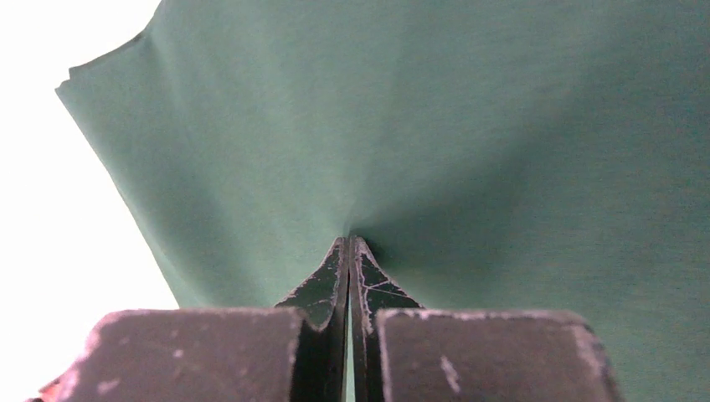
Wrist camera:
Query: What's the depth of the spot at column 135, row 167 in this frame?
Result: Roughly 8.6 inches.
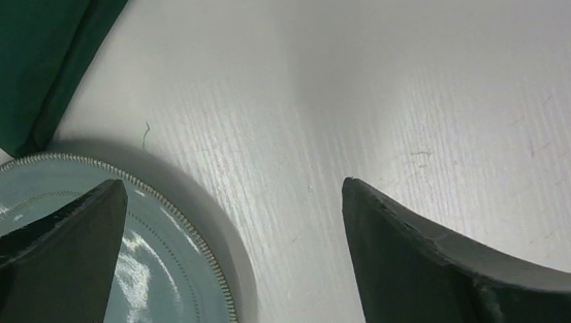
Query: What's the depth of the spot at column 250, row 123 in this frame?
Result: Roughly 10.2 inches.
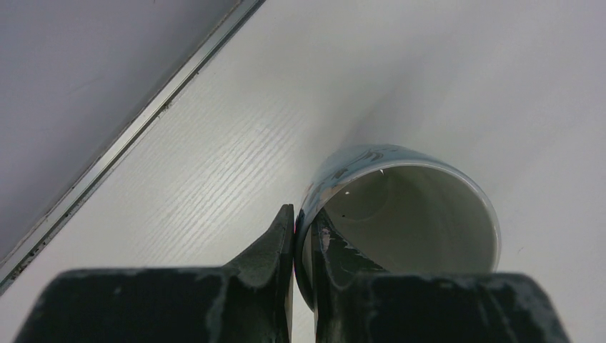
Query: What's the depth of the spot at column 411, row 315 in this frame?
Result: Roughly 1.2 inches.
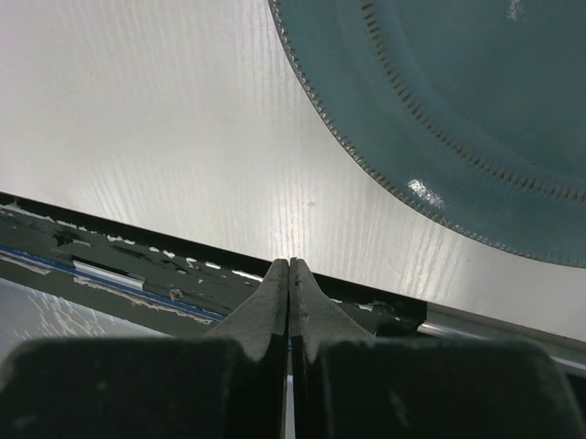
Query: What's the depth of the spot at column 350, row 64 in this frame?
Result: Roughly 5.2 inches.
